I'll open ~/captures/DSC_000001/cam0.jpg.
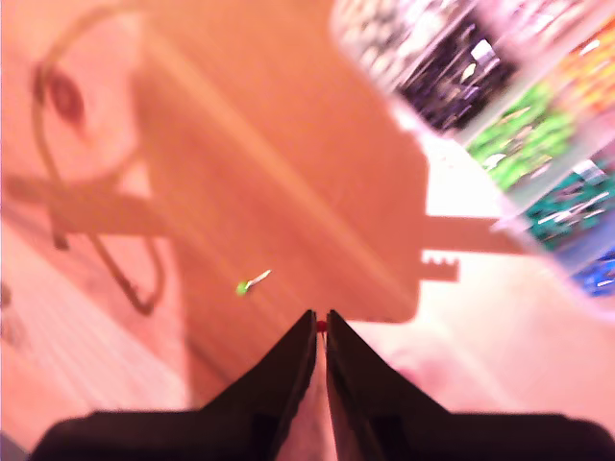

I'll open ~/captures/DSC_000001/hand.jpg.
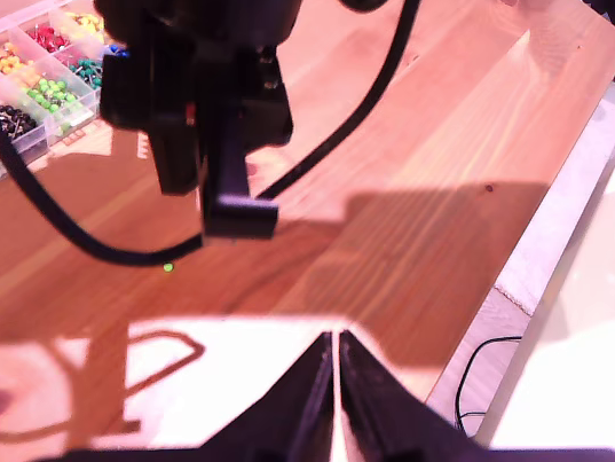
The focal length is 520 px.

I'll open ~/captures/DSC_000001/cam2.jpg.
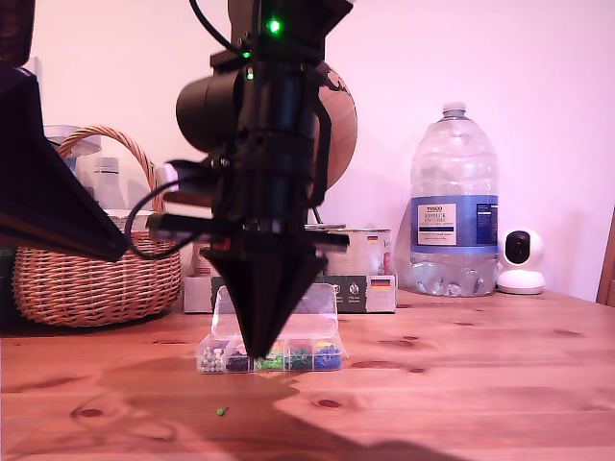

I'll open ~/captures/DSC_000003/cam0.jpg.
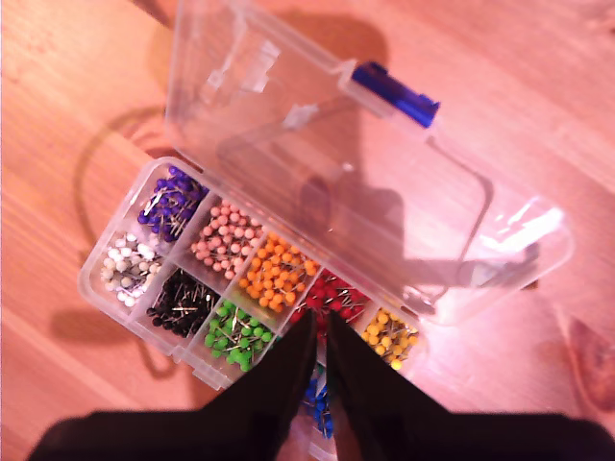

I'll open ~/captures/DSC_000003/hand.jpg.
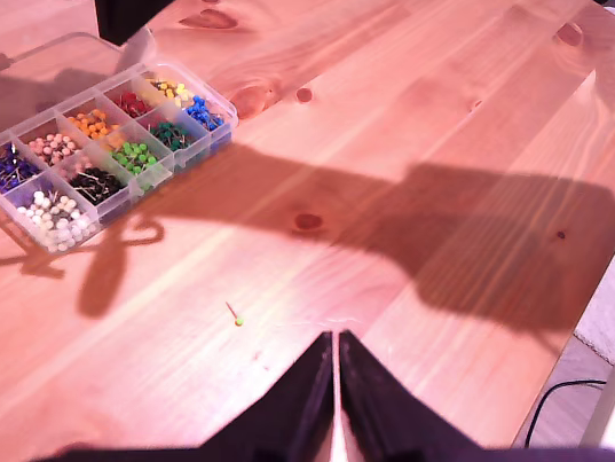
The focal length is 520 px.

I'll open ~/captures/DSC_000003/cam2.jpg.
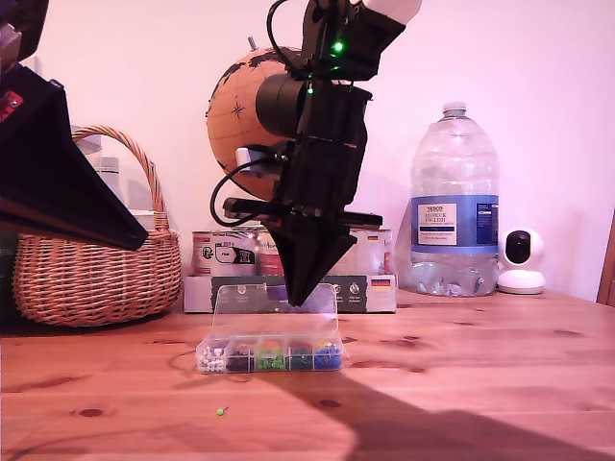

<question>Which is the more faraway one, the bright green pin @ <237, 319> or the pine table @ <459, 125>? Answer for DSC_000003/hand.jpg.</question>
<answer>The pine table.</answer>
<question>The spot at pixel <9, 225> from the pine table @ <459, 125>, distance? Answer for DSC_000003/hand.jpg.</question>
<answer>28.4 cm.</answer>
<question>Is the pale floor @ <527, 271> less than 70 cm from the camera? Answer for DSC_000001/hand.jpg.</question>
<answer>No.</answer>
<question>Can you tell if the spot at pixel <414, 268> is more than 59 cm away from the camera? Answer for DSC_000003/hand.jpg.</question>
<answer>No.</answer>
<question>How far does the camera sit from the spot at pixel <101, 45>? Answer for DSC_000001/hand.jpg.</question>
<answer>28.1 cm.</answer>
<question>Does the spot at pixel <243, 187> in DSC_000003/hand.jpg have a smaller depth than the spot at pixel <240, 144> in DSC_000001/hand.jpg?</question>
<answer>No.</answer>
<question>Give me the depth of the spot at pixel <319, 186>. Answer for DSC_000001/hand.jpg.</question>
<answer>29.7 cm.</answer>
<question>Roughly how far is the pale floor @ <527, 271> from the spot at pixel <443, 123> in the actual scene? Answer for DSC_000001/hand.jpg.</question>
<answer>112.0 cm.</answer>
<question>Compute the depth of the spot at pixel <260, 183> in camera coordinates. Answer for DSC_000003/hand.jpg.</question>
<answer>29.9 cm.</answer>
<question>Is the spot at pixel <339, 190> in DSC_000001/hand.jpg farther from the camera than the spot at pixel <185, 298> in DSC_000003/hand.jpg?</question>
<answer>Yes.</answer>
